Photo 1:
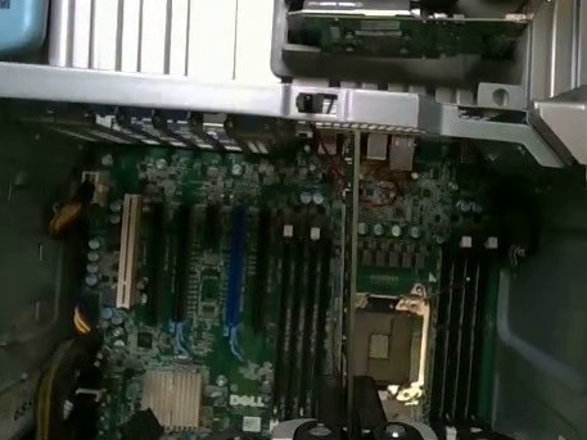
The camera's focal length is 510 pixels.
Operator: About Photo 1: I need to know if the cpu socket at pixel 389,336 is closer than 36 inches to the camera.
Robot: yes
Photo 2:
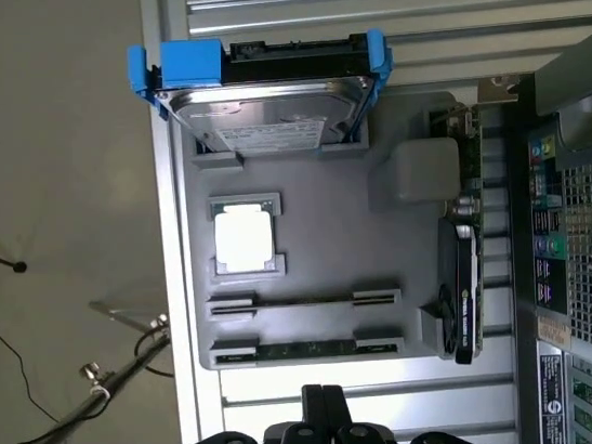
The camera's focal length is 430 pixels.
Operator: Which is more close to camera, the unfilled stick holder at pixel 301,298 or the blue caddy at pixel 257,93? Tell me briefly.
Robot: The blue caddy.
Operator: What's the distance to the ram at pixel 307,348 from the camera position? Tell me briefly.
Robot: Around 13 inches.
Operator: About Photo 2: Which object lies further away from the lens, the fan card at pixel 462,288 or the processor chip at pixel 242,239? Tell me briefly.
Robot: Probably the processor chip.
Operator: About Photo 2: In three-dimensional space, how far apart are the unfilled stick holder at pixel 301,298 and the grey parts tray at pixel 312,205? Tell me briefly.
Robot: My estimate is 3 inches.
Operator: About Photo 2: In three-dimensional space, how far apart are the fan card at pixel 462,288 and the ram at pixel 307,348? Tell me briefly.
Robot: ~5 inches
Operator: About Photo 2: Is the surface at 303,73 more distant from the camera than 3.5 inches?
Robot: yes
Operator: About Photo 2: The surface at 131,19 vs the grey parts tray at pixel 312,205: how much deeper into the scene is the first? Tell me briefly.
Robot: Close to 34 inches.
